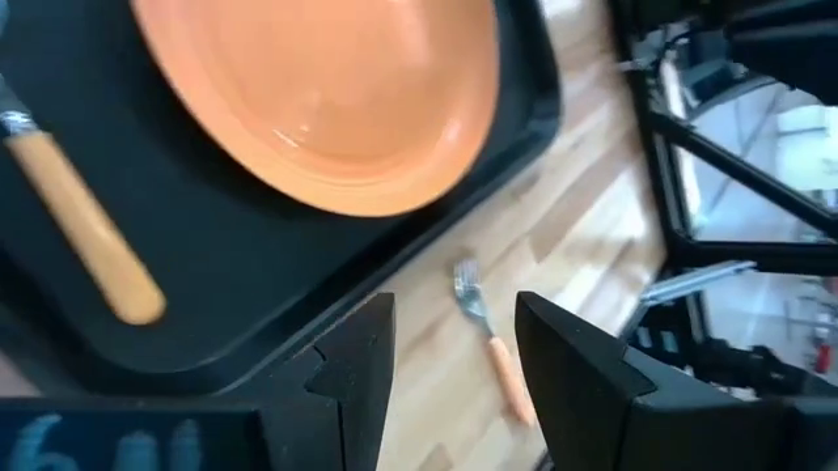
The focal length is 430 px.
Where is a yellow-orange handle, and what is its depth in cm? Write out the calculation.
Position in the image: (118, 270)
Endpoints: (26, 135), (150, 321)
Span in the image = sqrt((150 - 26)^2 + (321 - 135)^2) = 224 px
True span: about 9.7 cm
Depth = focal length * true span / span in the image = 430 * 9.7 / 224 = 18.6 cm
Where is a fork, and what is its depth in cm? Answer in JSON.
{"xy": [466, 283], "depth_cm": 37.6}
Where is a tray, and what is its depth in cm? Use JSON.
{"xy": [266, 266], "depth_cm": 25.7}
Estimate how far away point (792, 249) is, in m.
0.565
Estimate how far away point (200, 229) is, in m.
0.233
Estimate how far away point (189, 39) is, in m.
0.220
